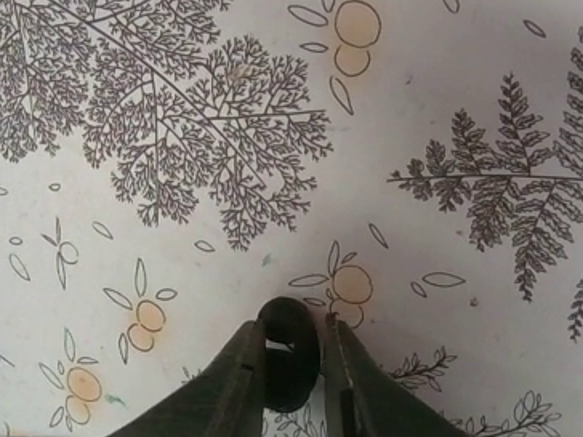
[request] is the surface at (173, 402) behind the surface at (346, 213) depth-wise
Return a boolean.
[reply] false
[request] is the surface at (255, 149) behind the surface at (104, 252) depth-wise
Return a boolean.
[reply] false
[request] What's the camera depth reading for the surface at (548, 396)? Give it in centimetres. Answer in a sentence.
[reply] The depth is 13.8 cm.
